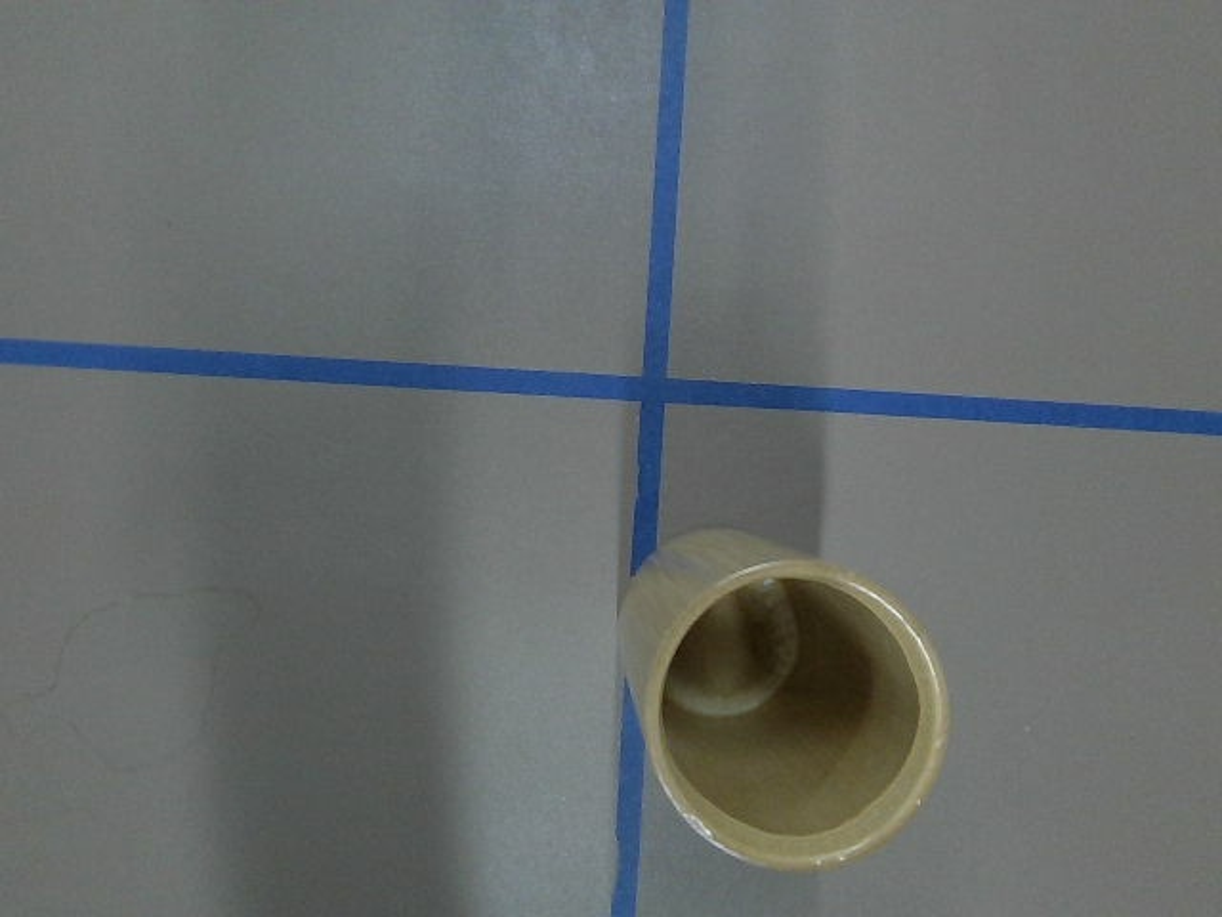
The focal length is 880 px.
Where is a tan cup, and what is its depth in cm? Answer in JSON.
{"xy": [787, 686], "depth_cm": 34.9}
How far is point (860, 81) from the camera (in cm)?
36.6
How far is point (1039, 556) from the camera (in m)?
0.370
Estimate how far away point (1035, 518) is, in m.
0.370
